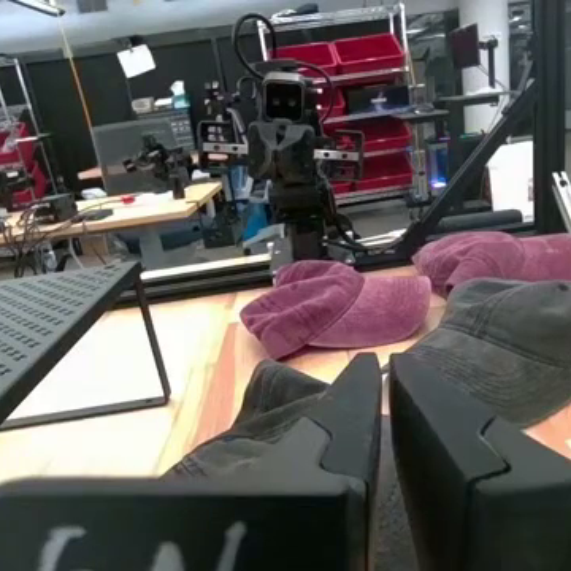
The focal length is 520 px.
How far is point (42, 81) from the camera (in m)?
3.913
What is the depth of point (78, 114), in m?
4.000
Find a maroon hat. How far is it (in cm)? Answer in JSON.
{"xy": [327, 308], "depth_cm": 53.4}
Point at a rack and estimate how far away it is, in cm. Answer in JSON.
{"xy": [402, 68], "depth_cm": 364.6}
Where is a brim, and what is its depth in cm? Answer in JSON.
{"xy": [521, 386], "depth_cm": 39.6}
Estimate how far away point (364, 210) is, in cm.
394.6
